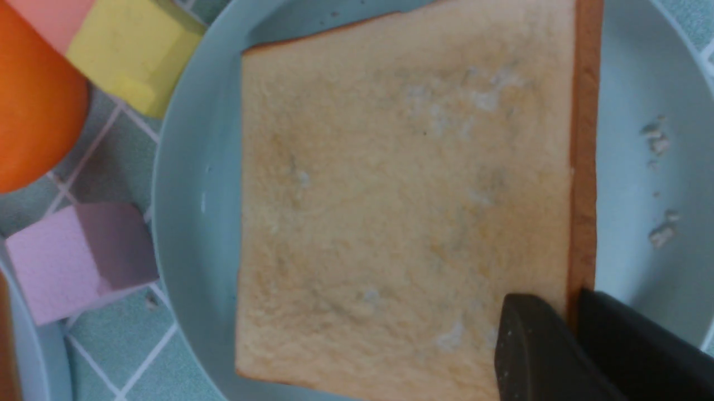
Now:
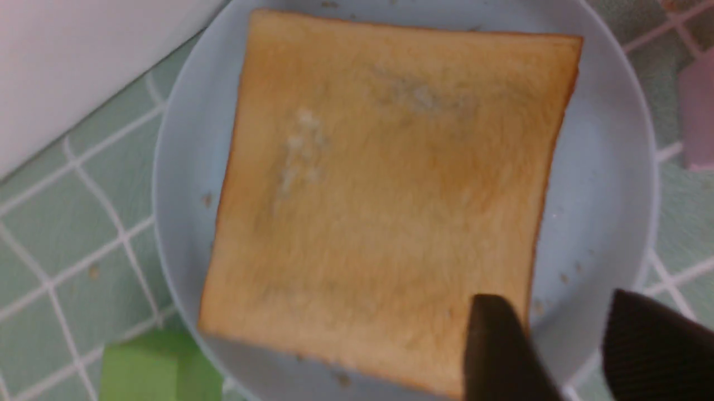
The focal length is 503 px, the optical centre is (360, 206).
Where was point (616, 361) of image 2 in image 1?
on the gripper
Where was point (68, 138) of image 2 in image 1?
out of view
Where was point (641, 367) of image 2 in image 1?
on the gripper
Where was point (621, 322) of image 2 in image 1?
on the gripper
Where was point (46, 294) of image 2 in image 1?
out of view
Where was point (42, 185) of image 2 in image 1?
out of view
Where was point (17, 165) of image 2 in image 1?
out of view
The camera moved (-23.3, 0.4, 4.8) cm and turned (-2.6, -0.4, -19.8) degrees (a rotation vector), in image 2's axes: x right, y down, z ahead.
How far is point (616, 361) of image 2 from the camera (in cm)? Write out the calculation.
In image 1: it moves with the camera, so can't triangulate
Depth by eye: about 10.7 cm
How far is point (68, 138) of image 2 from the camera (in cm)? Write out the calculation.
In image 1: out of view, so can't triangulate
Depth by eye: about 25.4 cm
